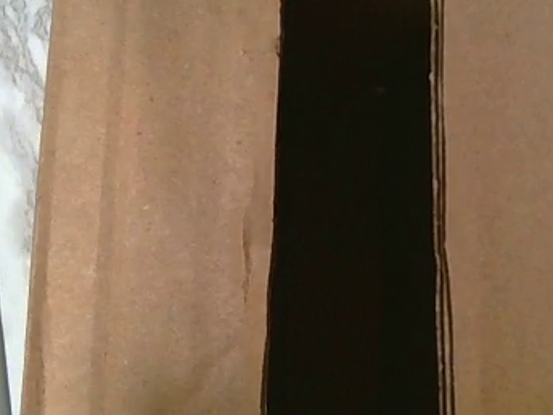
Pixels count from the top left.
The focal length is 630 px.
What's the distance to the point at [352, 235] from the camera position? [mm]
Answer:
250 millimeters
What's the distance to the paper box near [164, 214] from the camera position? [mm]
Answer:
109 millimeters
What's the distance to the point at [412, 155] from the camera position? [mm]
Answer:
247 millimeters
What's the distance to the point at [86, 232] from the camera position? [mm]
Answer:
112 millimeters
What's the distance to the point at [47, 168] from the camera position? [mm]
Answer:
117 millimeters
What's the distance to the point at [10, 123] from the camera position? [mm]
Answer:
318 millimeters
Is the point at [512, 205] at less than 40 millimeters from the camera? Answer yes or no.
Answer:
no
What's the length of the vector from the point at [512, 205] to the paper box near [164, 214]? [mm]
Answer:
57 millimeters
